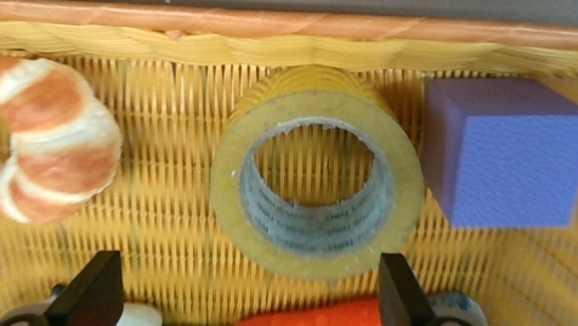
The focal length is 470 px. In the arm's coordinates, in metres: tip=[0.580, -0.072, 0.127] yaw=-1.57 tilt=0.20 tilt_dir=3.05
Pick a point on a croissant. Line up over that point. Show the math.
Croissant: at (47, 138)
Spot straight below the gripper: (266, 145)
Offset right in the image ~ -0.110 m
Offset up in the image ~ 0.024 m
Image right, in the arm's axes = (cos(yaw), sin(yaw)) = (cos(-1.57), sin(-1.57)) = (0.001, -1.000)
Image up, in the arm's axes = (-sin(yaw), cos(yaw)) = (1.000, 0.001)
Move = offset right * image right + offset up * image up = -0.110 * (0.001, -1.000) + 0.024 * (1.000, 0.001) = (0.024, 0.110) m
Target = tip + move = (0.580, -0.072) + (0.024, 0.110) = (0.604, 0.038) m
Length of the move = sqrt(0.024**2 + 0.110**2) = 0.113 m
Lined up to begin with (within 0.02 m)? 0.113 >= 0.02, so no
